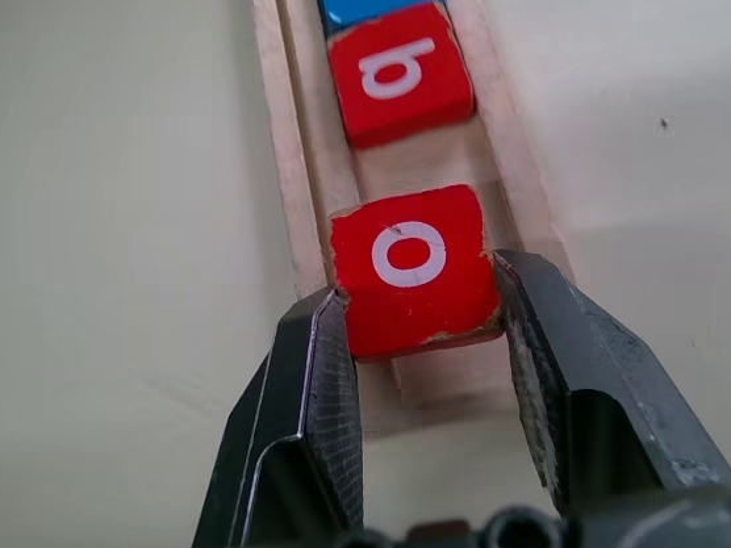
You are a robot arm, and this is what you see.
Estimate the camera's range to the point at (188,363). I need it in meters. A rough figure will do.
About 0.12 meters.
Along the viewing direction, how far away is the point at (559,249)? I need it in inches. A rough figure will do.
Maybe 5 inches.
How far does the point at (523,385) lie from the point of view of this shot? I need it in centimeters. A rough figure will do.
It's 8 centimeters away.
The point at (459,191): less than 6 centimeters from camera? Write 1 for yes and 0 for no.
0
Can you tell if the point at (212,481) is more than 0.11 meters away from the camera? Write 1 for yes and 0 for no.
0
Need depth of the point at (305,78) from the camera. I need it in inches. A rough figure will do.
About 5 inches.
